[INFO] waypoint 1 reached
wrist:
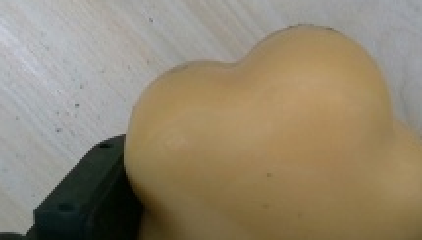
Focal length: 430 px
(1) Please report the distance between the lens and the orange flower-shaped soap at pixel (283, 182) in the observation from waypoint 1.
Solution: approximately 71 mm
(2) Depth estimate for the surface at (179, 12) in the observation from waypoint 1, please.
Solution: approximately 161 mm
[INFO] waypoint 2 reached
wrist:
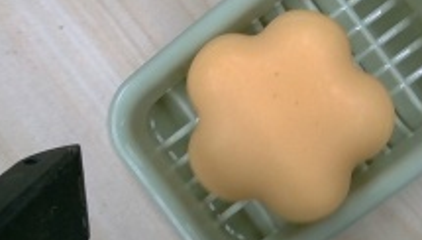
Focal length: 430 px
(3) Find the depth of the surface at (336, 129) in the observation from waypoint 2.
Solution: approximately 120 mm
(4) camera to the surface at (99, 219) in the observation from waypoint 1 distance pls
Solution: approximately 71 mm
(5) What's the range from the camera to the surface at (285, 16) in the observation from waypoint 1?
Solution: approximately 158 mm
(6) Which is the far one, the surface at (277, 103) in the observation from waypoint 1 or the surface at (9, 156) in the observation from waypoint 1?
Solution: the surface at (9, 156) in the observation from waypoint 1
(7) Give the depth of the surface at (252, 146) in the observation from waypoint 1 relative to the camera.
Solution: approximately 71 mm
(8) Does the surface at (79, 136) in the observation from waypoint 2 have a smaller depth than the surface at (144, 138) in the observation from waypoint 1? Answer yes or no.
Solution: no
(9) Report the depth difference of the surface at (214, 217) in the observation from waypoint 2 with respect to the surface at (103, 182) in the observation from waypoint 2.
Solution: approximately -27 mm
